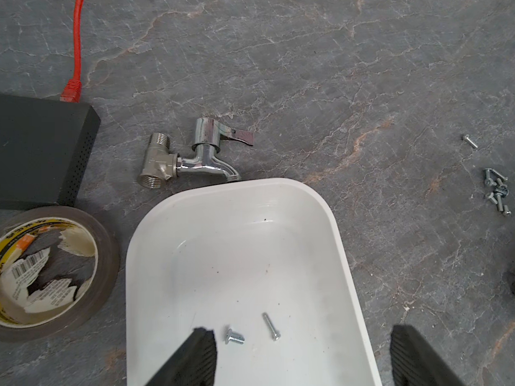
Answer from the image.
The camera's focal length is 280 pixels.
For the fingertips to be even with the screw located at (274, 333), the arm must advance 10.7 cm.
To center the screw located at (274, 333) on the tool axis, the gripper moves 2.2 cm left and 13.7 cm down.
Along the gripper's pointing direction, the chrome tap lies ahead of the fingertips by 19.1 cm.
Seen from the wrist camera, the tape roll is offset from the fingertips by 22.0 cm left.
